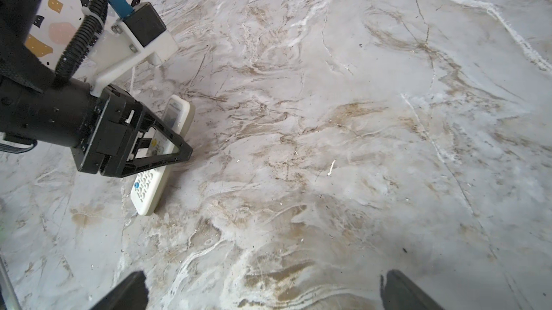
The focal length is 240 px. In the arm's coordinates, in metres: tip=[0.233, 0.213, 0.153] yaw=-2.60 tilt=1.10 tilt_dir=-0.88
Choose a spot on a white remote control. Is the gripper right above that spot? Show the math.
White remote control: pixel (149, 185)
Where the gripper would land: (310, 306)
Offset right in the picture ≈ -0.168 m
Offset up in the picture ≈ 0.114 m
Picture right, in the arm's axes = (cos(yaw), sin(yaw)) = (cos(-2.60), sin(-2.60)) = (-0.857, -0.516)
Picture up, in the arm's axes = (-sin(yaw), cos(yaw)) = (0.516, -0.857)
Move = offset right × picture right + offset up × picture up = -0.168 × (-0.857, -0.516) + 0.114 × (0.516, -0.857) = (0.203, -0.011) m
Target = tip + move = (0.233, 0.213) + (0.203, -0.011) = (0.436, 0.202) m
Length of the move = √(0.203² + (-0.011)²) = 0.203 m
Lined up (within 0.02 m)? 0.203 ≥ 0.02, so no
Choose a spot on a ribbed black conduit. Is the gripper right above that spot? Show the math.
Ribbed black conduit: pixel (84, 33)
Where the gripper would land: (310, 306)
Offset right in the picture ≈ -0.145 m
Offset up in the picture ≈ 0.176 m
Picture right, in the arm's axes = (cos(yaw), sin(yaw)) = (cos(-2.60), sin(-2.60)) = (-0.857, -0.516)
Picture up, in the arm's axes = (-sin(yaw), cos(yaw)) = (0.516, -0.857)
Move = offset right × picture right + offset up × picture up = -0.145 × (-0.857, -0.516) + 0.176 × (0.516, -0.857) = (0.215, -0.076) m
Target = tip + move = (0.233, 0.213) + (0.215, -0.076) = (0.448, 0.137) m
Length of the move = √(0.215² + (-0.076)²) = 0.228 m
Lined up (within 0.02 m)? 0.228 ≥ 0.02, so no
